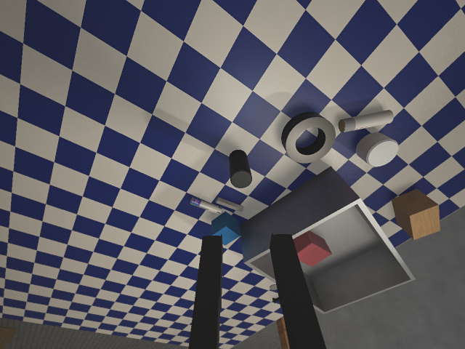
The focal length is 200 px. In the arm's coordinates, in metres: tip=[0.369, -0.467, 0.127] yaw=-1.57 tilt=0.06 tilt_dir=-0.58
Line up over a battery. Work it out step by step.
Battery: at (205, 205)
Spot straight below the gripper: (239, 184)
Offset right in the picture ≈ -0.041 m
Offset up in the picture ≈ -0.060 m
Picture right, in the arm's axes = (cos(yaw), sin(yaw)) = (cos(-1.57), sin(-1.57)) = (0.001, -1.000)
Picture up, in the arm's axes = (-sin(yaw), cos(yaw)) = (1.000, 0.001)
Move = offset right * picture right + offset up * picture up = -0.041 * (0.001, -1.000) + (-0.060) * (1.000, 0.001) = (-0.060, 0.041) m
Target = tip + move = (0.369, -0.467) + (-0.060, 0.041) = (0.309, -0.426) m
Distance to move = sqrt((-0.060)^2 + 0.041^2) = 0.073 m
Lined up before moving (within 0.02 m)? 0.073 >= 0.02, so no
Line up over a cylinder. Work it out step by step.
Cylinder: at (240, 169)
Spot straight below the gripper: (239, 184)
Offset right in the picture ≈ 0.001 m
Offset up in the picture ≈ 0.017 m
Picture right, in the arm's axes = (cos(yaw), sin(yaw)) = (cos(-1.57), sin(-1.57)) = (0.001, -1.000)
Picture up, in the arm's axes = (-sin(yaw), cos(yaw)) = (1.000, 0.001)
Move = offset right * picture right + offset up * picture up = 0.001 * (0.001, -1.000) + 0.017 * (1.000, 0.001) = (0.017, -0.001) m
Target = tip + move = (0.369, -0.467) + (0.017, -0.001) = (0.386, -0.468) m
Distance to move = sqrt(0.017^2 + (-0.001)^2) = 0.017 m
Lined up before moving (within 0.02 m)? 0.017 < 0.02, so yes
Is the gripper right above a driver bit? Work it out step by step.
Driver bit: at (229, 204)
Spot straight below the gripper: (239, 184)
Offset right in the picture ≈ -0.010 m
Offset up in the picture ≈ -0.062 m
Picture right, in the arm's axes = (cos(yaw), sin(yaw)) = (cos(-1.57), sin(-1.57)) = (0.001, -1.000)
Picture up, in the arm's axes = (-sin(yaw), cos(yaw)) = (1.000, 0.001)
Move = offset right * picture right + offset up * picture up = -0.010 * (0.001, -1.000) + (-0.062) * (1.000, 0.001) = (-0.062, 0.010) m
Target = tip + move = (0.369, -0.467) + (-0.062, 0.010) = (0.307, -0.457) m
Distance to move = sqrt((-0.062)^2 + 0.010^2) = 0.063 m
Lined up (within 0.02 m)? 0.063 >= 0.02, so no
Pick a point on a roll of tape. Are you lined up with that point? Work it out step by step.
Roll of tape: at (318, 144)
Spot straight below the gripper: (239, 184)
Offset right in the picture ≈ 0.093 m
Offset up in the picture ≈ 0.024 m
Picture right, in the arm's axes = (cos(yaw), sin(yaw)) = (cos(-1.57), sin(-1.57)) = (0.001, -1.000)
Picture up, in the arm's axes = (-sin(yaw), cos(yaw)) = (1.000, 0.001)
Move = offset right * picture right + offset up * picture up = 0.093 * (0.001, -1.000) + 0.024 * (1.000, 0.001) = (0.024, -0.093) m
Target = tip + move = (0.369, -0.467) + (0.024, -0.093) = (0.393, -0.560) m
Distance to move = sqrt(0.024^2 + (-0.093)^2) = 0.096 m
Lined up (within 0.02 m)? 0.096 >= 0.02, so no
